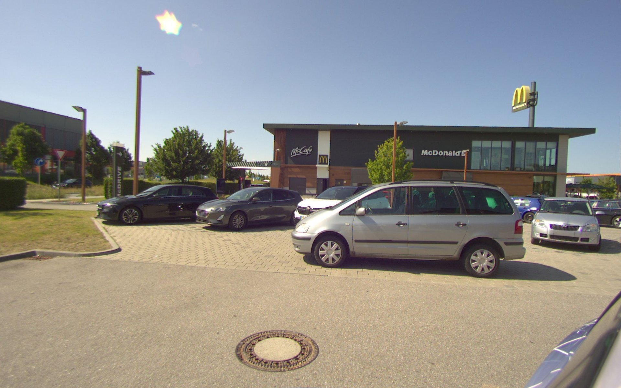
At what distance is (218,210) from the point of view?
34.3ft

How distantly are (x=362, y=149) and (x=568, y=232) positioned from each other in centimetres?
3480

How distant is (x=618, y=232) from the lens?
45.1 feet

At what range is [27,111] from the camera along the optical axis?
172ft

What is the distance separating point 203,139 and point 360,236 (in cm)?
2671

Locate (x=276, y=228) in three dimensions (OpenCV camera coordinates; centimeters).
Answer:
(-108, 131, 1143)

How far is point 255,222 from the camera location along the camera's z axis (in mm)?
11206

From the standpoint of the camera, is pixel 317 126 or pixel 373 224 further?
pixel 317 126

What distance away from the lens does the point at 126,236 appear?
29.5ft

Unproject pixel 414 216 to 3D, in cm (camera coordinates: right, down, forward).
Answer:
(206, 48, 610)

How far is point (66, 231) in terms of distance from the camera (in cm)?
859

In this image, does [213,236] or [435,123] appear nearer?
[213,236]

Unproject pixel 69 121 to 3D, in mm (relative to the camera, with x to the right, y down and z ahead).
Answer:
(-44482, -12511, 60259)

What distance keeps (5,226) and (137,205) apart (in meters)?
3.39

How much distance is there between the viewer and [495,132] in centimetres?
4107

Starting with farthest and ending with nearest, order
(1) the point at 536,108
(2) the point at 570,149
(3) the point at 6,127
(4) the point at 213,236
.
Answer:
1. (1) the point at 536,108
2. (3) the point at 6,127
3. (2) the point at 570,149
4. (4) the point at 213,236

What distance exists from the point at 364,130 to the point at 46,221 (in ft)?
123

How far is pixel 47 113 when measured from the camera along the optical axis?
2203 inches

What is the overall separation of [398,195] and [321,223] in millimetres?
2246

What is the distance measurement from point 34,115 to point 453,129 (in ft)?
215

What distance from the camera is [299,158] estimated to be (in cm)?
4443

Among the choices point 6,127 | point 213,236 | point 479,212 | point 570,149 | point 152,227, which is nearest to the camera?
point 479,212

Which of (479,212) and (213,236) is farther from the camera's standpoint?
(213,236)
